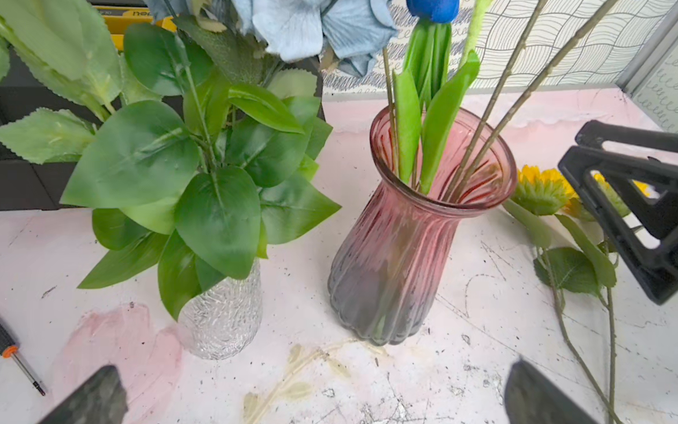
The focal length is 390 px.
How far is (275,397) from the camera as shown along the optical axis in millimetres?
366

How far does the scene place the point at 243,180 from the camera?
197mm

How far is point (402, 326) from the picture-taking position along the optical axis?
0.370 m

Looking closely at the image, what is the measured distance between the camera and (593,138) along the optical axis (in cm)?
26.4

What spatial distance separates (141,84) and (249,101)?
0.179 ft

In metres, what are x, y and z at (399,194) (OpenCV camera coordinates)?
(0.037, -0.012, 0.246)

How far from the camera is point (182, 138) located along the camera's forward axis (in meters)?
0.181

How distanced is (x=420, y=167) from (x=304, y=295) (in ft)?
0.647

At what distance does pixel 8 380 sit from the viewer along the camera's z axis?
333 mm

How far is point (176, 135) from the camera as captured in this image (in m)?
0.179

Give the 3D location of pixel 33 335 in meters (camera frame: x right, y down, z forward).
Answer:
(-0.282, 0.104, 0.354)

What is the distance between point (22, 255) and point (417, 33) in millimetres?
434

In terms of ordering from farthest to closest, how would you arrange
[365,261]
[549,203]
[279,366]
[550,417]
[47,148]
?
[549,203] → [279,366] → [365,261] → [47,148] → [550,417]

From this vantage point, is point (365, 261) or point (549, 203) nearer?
point (365, 261)

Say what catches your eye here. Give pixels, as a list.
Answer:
- clear glass vase (223, 320)

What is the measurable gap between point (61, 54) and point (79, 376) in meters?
0.320

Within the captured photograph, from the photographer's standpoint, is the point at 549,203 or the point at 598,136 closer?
the point at 598,136

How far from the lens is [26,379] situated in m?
0.337
